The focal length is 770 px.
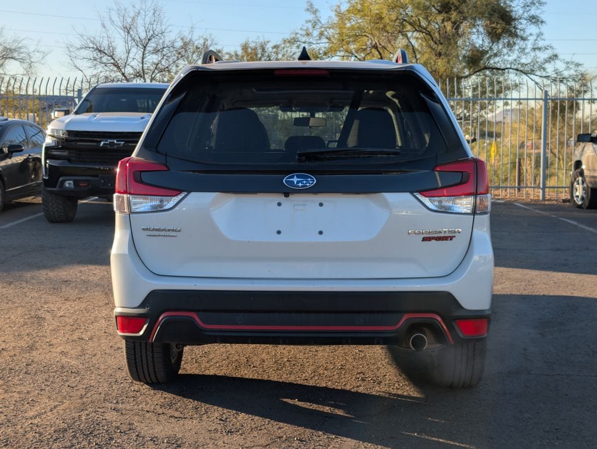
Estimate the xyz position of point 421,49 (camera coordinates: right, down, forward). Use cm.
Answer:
(469, -668, 2950)

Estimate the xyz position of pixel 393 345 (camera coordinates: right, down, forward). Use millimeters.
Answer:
(461, 584, 3736)

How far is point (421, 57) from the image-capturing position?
2917 cm

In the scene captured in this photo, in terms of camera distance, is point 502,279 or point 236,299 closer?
point 236,299

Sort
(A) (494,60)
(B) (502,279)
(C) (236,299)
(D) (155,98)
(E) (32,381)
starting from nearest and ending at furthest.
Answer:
(C) (236,299) < (E) (32,381) < (B) (502,279) < (D) (155,98) < (A) (494,60)

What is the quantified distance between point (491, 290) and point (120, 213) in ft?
6.11

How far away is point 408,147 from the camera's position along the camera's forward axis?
3875 mm

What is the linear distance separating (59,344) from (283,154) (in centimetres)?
262

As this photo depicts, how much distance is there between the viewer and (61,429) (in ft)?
12.6

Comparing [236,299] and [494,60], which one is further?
[494,60]

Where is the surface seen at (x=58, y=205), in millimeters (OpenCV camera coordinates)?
(-3707, -297, 11938)

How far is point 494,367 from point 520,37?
27147mm

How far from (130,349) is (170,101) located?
4.54ft

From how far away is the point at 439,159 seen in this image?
371 cm

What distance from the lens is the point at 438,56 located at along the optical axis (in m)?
29.0

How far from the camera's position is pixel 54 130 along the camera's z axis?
37.4 ft

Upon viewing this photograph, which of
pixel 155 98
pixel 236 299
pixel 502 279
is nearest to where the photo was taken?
pixel 236 299

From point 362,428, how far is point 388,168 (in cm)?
130

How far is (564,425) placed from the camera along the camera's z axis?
3914 mm

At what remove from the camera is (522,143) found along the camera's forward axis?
163ft

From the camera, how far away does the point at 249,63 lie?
13.1 ft

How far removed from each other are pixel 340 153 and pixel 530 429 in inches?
66.0

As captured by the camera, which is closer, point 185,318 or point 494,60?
point 185,318
